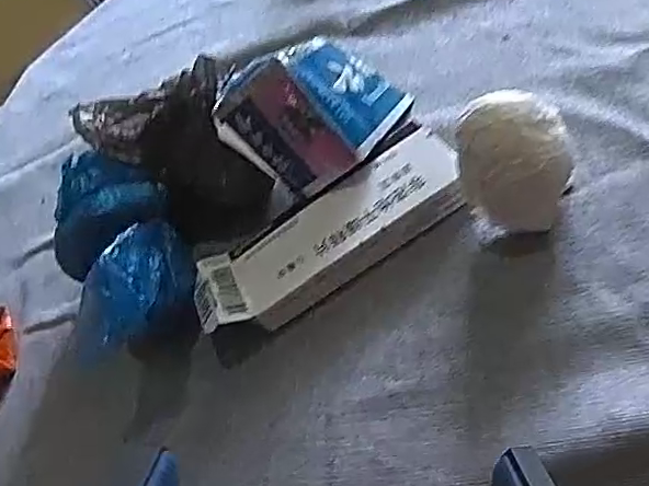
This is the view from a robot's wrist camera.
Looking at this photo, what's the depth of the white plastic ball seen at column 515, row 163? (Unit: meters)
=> 0.218 meters
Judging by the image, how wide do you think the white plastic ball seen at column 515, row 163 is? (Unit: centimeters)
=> 3.9 centimeters
